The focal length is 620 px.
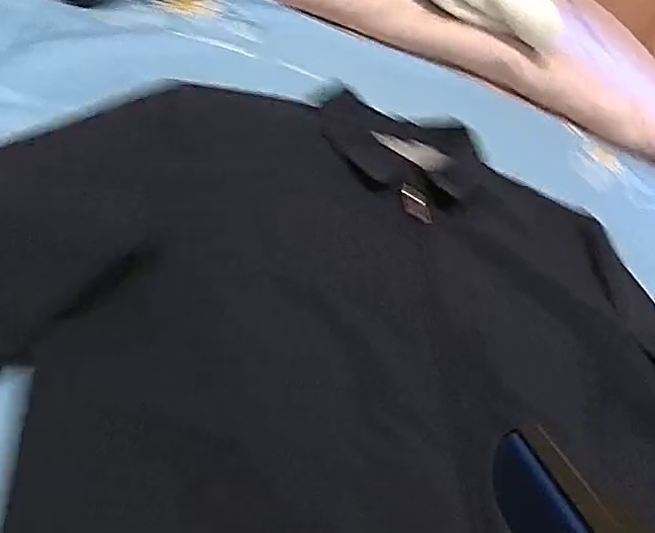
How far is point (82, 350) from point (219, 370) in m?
0.07

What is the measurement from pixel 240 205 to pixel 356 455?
0.19m

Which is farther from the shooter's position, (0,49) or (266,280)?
(0,49)

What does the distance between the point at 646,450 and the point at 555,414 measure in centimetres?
9.4

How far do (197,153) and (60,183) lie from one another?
110 millimetres

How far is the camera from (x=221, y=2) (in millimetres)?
658

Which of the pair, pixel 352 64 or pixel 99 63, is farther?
pixel 352 64

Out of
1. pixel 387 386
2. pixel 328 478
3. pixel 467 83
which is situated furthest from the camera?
pixel 467 83

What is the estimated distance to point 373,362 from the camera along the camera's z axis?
0.37 metres

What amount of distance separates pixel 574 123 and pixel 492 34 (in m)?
0.19

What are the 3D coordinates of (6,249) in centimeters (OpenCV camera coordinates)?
(-16.8, -0.9, 29.6)

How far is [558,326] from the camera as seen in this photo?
0.47 m

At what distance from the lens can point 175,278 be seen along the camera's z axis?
13.83 inches

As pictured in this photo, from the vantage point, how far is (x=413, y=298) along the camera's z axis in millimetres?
430

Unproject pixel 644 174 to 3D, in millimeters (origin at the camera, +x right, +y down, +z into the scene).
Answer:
(481, -134, 842)

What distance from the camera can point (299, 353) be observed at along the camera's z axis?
354 mm

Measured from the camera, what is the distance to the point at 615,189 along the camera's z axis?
2.462 feet

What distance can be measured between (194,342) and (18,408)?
0.340ft

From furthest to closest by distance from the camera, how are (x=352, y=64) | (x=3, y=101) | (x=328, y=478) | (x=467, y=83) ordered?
1. (x=467, y=83)
2. (x=352, y=64)
3. (x=3, y=101)
4. (x=328, y=478)

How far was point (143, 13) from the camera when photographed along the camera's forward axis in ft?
1.95

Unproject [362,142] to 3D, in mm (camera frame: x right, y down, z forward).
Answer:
(31, -107, 529)

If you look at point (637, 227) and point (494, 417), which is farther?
point (637, 227)

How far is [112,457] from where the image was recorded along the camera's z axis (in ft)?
0.87
